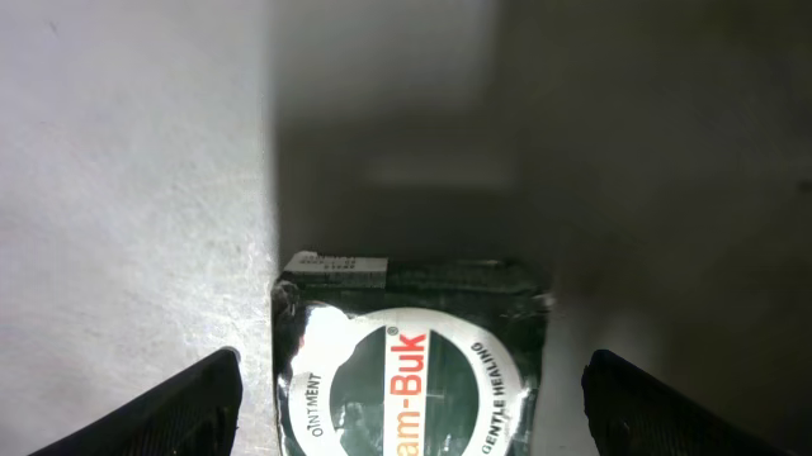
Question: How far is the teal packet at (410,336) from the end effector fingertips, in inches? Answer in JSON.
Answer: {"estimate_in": 0.5}

